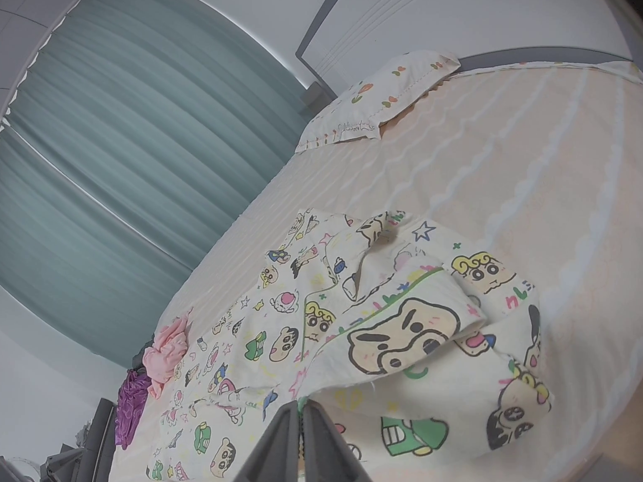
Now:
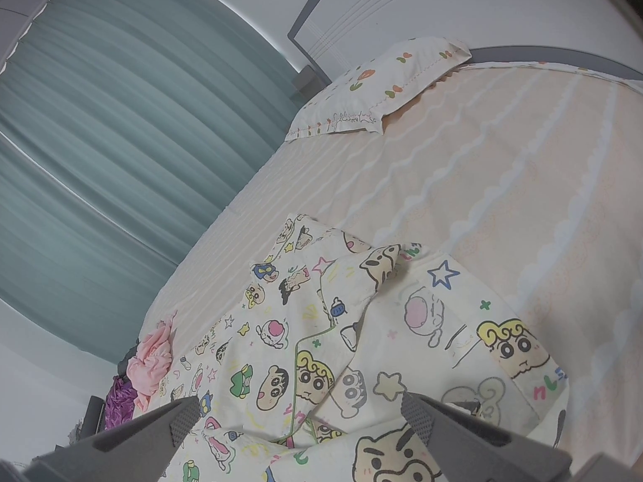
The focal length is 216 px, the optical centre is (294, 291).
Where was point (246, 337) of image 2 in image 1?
[261, 311]
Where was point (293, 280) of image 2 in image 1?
[303, 258]
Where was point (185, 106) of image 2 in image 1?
[201, 121]
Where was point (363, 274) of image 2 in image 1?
[358, 235]
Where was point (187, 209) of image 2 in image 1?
[203, 218]
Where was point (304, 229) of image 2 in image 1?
[312, 217]
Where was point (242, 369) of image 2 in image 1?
[256, 337]
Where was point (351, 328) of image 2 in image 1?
[350, 279]
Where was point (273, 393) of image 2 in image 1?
[284, 348]
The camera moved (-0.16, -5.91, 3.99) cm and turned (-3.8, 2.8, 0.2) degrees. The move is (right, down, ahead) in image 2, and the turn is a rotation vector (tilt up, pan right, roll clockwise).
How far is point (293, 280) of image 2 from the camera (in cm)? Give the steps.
In image 1: (303, 258)
Lens distortion: small
Corrected for the turn = (303, 258) rotated by (3.8, -2.8, -0.2) degrees = (292, 243)
Disparity in y = 243 - 280 = -37 px
Pixels from centre = 243 - 291 = -48 px
Depth = (focal length * move down - pixels from centre * move ahead) / disparity = (216 * (-5.91) - (-48) * 3.99) / (-37) = (-1276.56 - (-191.52)) / (-37) = -1085.04 / (-37) = 29.3 cm
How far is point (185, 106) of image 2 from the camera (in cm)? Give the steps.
In image 1: (201, 121)
Lens distortion: too large to triangulate
Depth ~ 102.7 cm
